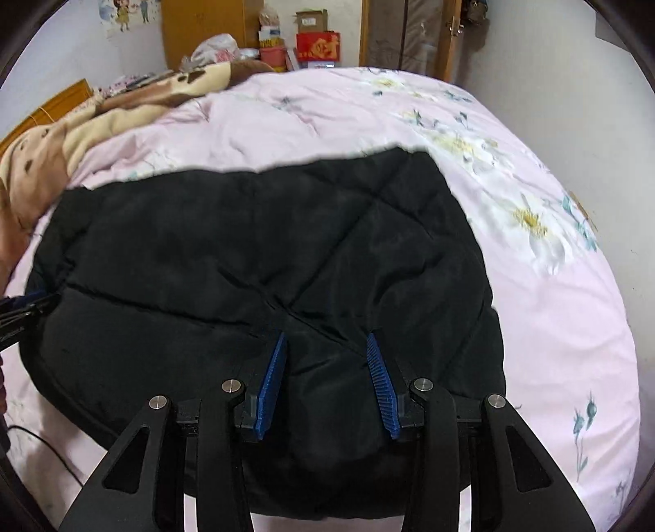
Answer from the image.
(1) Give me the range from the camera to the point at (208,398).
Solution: The range from the camera to the point at (208,398) is 2.6 in.
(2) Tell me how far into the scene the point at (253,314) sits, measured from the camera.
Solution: The range from the camera to the point at (253,314) is 5.0 in.
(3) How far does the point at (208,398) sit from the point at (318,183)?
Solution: Between the point at (318,183) and the point at (208,398), the distance is 5.2 in.
